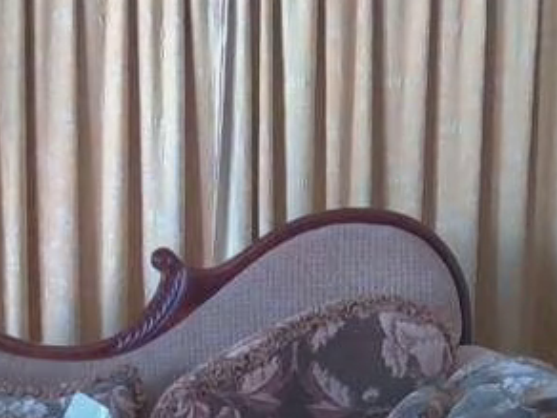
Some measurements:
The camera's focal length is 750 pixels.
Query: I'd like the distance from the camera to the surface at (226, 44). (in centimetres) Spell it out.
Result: two hundred fifty-three centimetres
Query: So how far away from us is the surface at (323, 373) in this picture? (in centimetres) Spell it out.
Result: one hundred seventy centimetres
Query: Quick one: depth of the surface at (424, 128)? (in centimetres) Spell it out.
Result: two hundred sixty-two centimetres
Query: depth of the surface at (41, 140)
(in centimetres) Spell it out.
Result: two hundred forty-eight centimetres
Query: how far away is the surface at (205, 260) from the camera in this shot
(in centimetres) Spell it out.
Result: two hundred fifty-two centimetres
